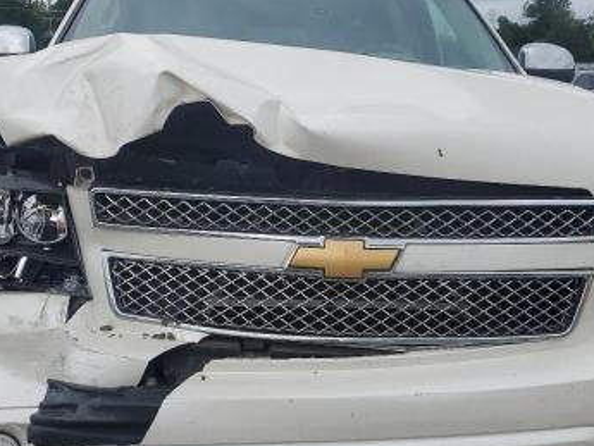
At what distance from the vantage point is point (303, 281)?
208cm

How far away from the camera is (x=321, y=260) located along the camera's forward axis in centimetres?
205

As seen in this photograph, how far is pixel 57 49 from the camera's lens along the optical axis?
2764 mm

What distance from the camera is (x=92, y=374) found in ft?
6.60

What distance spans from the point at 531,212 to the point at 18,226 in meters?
1.23

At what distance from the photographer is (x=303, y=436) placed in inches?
76.5

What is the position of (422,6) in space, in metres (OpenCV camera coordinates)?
(0.52, -0.90, 3.90)

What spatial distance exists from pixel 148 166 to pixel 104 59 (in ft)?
1.28

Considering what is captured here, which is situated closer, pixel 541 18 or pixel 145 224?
pixel 145 224

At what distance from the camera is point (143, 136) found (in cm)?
208

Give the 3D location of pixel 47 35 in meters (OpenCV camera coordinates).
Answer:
(-1.20, -0.90, 4.47)

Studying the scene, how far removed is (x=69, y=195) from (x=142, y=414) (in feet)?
1.82

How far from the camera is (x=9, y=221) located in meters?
2.28

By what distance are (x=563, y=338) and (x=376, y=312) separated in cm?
46

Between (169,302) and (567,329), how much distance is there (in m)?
0.93

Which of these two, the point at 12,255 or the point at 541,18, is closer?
the point at 12,255

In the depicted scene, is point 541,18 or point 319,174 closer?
point 319,174

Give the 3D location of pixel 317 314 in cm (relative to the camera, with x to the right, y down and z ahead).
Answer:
(5, 21, 208)

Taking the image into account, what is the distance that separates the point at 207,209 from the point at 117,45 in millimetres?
612

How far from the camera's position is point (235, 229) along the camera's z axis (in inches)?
82.0

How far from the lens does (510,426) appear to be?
2.01 metres
